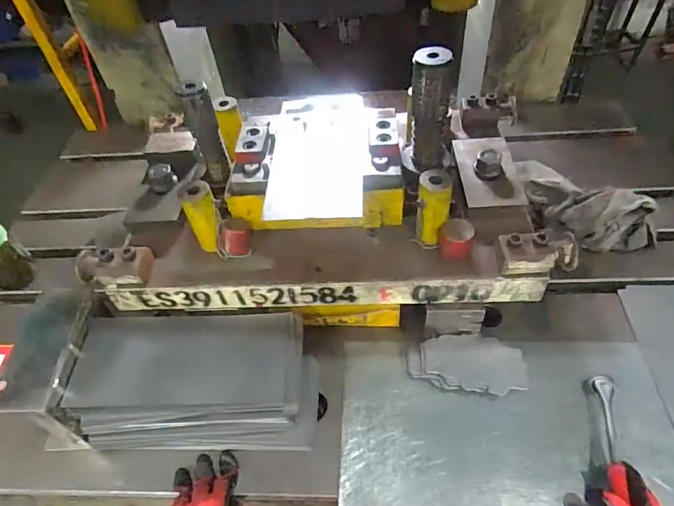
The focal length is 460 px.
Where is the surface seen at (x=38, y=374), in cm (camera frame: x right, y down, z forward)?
(-35.4, 14.3, 54.4)

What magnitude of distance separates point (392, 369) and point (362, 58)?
212.6cm

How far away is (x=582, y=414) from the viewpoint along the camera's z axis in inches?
22.79

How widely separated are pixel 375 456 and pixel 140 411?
297 mm

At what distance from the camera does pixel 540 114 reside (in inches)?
40.02

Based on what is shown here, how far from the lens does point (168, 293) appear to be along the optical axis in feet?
2.005

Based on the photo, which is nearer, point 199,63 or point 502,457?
point 502,457

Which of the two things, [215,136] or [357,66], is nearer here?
[215,136]

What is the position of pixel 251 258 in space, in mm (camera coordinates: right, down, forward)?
(-117, 8, 629)

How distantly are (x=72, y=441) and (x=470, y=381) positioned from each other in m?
0.526

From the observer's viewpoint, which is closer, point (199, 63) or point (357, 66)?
point (199, 63)

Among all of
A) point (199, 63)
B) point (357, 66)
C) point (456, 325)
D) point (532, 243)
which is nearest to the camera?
point (532, 243)

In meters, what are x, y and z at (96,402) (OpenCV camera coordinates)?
(-0.290, 0.181, 0.555)

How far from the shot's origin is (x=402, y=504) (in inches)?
20.92

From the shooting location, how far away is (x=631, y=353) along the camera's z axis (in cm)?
63.9

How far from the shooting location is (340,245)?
63.5cm

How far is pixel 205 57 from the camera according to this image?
121.8 centimetres

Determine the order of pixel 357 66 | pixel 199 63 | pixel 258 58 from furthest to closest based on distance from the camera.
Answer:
1. pixel 357 66
2. pixel 258 58
3. pixel 199 63

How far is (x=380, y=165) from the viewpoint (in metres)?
0.592

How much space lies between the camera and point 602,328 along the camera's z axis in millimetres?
675

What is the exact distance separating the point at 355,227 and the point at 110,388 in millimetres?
375

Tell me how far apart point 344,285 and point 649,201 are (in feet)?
1.617

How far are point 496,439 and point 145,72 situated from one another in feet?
3.314
